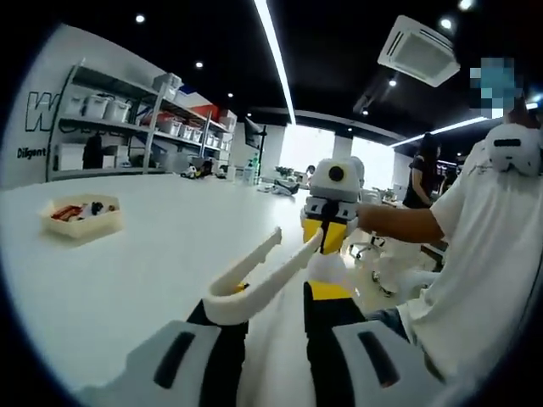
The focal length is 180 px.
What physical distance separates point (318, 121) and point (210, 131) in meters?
3.345

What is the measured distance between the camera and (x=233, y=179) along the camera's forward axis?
1392 mm

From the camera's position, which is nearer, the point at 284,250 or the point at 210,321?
the point at 210,321

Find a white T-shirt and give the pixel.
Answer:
(475,280)

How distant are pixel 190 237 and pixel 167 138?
3.038 meters

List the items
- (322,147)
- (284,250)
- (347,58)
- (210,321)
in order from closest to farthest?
(210,321) → (284,250) → (347,58) → (322,147)

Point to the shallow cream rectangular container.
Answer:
(82, 215)

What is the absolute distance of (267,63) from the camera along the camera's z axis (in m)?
2.628

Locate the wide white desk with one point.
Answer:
(127, 280)

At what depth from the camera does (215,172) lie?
1794 millimetres

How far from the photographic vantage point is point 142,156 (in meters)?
2.222

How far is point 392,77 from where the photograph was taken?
2029 mm

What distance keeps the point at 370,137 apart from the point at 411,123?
1.650m

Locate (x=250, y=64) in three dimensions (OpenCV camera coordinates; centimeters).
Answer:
(-48.6, -274.6, 272.6)

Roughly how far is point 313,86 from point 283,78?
1.223 m

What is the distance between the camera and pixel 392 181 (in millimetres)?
4855

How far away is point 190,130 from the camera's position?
107.27 inches

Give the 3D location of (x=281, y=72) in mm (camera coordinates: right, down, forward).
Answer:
(95, -2119, 2318)

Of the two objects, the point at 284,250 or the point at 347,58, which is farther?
the point at 347,58

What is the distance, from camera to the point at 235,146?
5188mm
